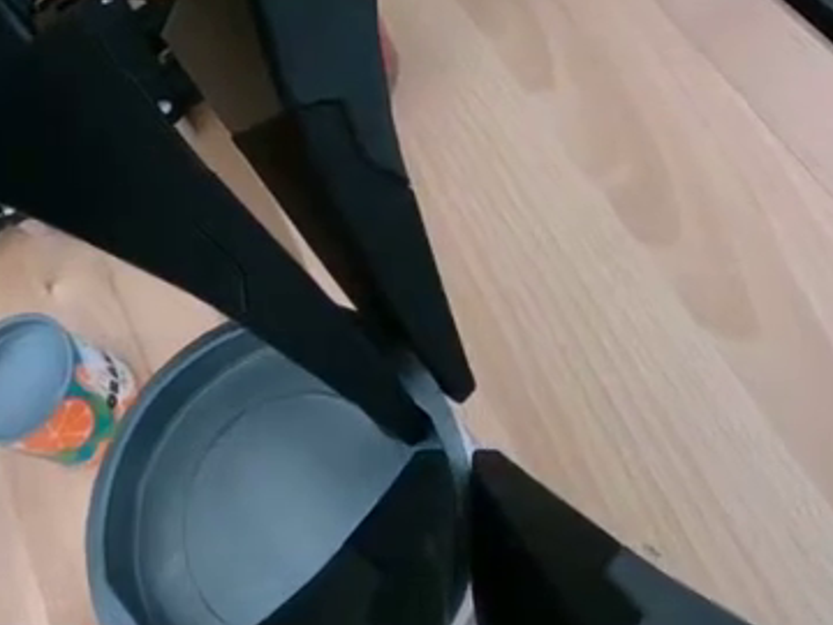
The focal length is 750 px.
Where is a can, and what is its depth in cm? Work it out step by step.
Position in the image: (45, 387)
Opposite edges: (9, 448), (73, 336)
Span in pixels = √((73 - 9)² + (448 - 336)²) = 129 px
Physical span ≈ 5.7 cm
Distance from the camera = focal length · physical span / span in pixels = 750 · 5.7 / 129 = 33.1 cm
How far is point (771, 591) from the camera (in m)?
0.249
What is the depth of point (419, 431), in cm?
11.2
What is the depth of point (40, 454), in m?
0.356
